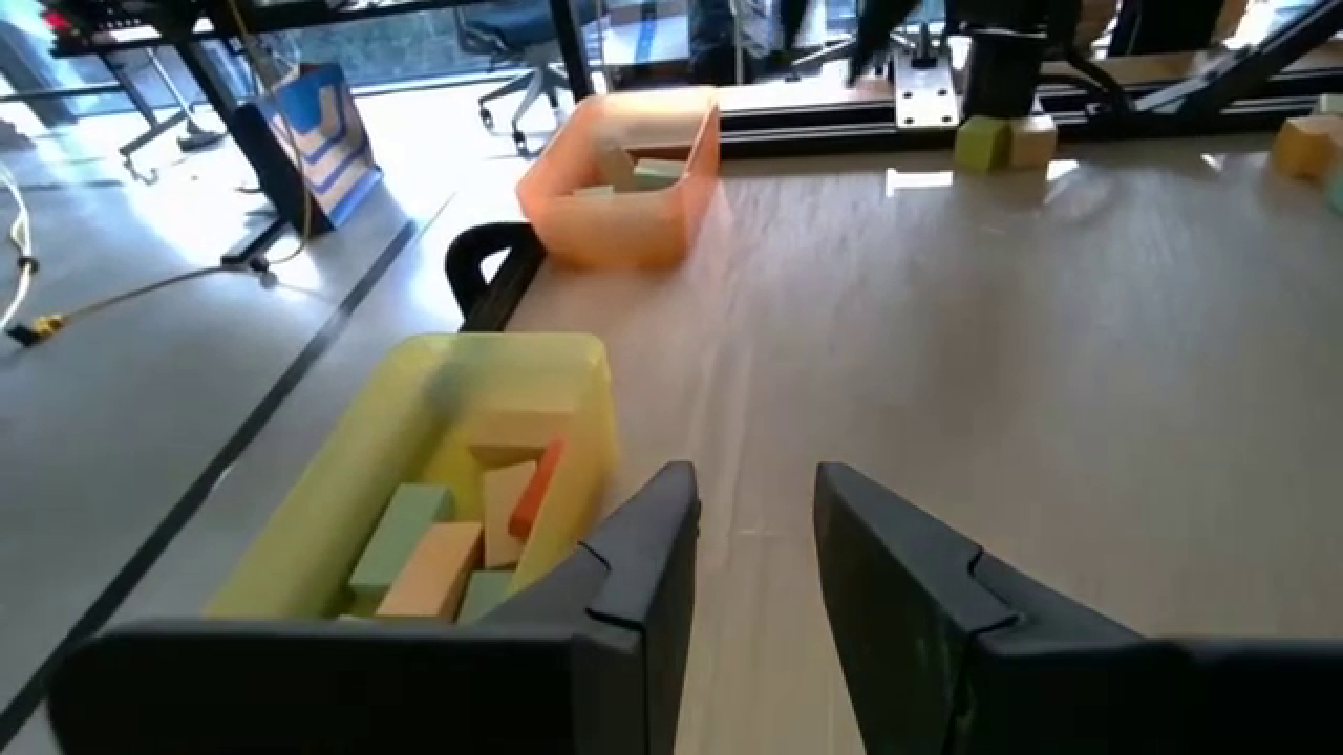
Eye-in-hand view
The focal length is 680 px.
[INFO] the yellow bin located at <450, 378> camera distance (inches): 15
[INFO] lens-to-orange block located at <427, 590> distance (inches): 12
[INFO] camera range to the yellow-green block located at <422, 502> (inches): 14
